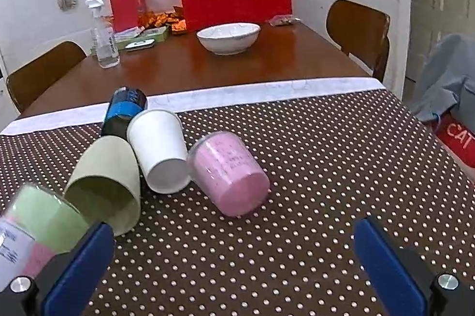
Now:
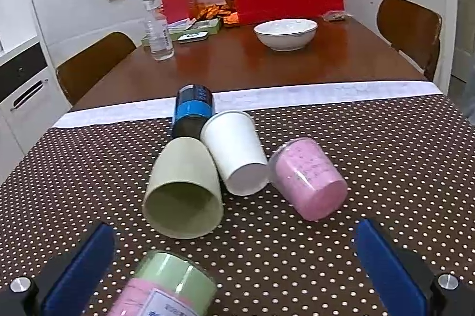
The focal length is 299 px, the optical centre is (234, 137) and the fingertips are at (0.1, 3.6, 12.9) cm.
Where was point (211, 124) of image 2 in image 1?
[135, 122]
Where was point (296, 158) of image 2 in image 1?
[214, 151]
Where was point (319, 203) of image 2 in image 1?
[237, 197]
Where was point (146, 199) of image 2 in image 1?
[65, 196]
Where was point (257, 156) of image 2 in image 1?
[178, 152]
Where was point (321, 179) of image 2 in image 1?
[238, 171]
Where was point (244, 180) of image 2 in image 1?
[165, 177]
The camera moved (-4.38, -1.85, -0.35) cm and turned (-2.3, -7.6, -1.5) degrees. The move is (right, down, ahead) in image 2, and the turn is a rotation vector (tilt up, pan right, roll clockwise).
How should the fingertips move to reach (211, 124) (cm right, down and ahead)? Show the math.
Same point in image 1: (135, 122)
Lens distortion: too large to triangulate
Estimated depth ≈ 36.6 cm
Right of the camera = (x - centre x) * depth / focal length = (211 - 234) * 36.6 / 299 = -2.8 cm
Down from the camera = (y - centre y) * depth / focal length = (124 - 137) * 36.6 / 299 = -1.6 cm
From the fingertips = (right, down, depth) - fingertips = (-2.8, -1.6, 36.6) - (0.1, 3.6, 12.9) = (-2.9, -5.2, 23.7) cm
If I closed now, would that point be between the fingertips? no
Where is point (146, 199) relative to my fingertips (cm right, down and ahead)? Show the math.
Same point in image 1: (65, 196)
Lens distortion: too large to triangulate
Estimated depth ≈ 27.3 cm
Right of the camera ≈ -8.4 cm
Down from the camera ≈ 6.0 cm
From the fingertips = (right, down, depth) - fingertips = (-8.4, 6.0, 27.3) - (0.1, 3.6, 12.9) = (-8.5, 2.4, 14.4) cm
If I closed now, would that point be between the fingertips? no
